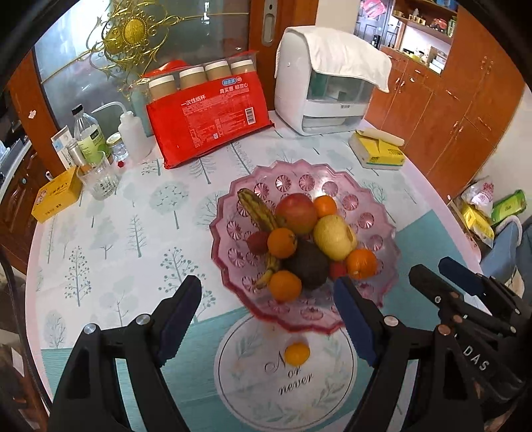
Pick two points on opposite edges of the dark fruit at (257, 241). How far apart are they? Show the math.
Real size ≈ 3.3 cm
Edges: (257, 231), (257, 255)
Apparent size = 255 − 231 = 24 px
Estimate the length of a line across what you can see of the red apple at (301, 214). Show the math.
Real size ≈ 6.2 cm
Edges: (279, 202), (316, 223)
Apparent size = √((316 − 279)² + (223 − 202)²) = 43 px
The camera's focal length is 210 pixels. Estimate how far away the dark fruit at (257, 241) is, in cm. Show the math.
Distance from the camera = focal length × real size / apparent size = 210 × 3.3 / 24 = 28.9 cm
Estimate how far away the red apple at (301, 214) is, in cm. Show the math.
Distance from the camera = focal length × real size / apparent size = 210 × 6.2 / 43 = 30.3 cm
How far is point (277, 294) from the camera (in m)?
0.233
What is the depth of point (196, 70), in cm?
31.7
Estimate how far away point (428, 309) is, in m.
0.271
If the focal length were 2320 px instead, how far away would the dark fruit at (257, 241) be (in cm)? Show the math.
Distance from the camera = focal length × real size / apparent size = 2320 × 3.3 / 24 = 319.0 cm
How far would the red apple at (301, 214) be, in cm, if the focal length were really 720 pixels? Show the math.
Distance from the camera = focal length × real size / apparent size = 720 × 6.2 / 43 = 103.8 cm
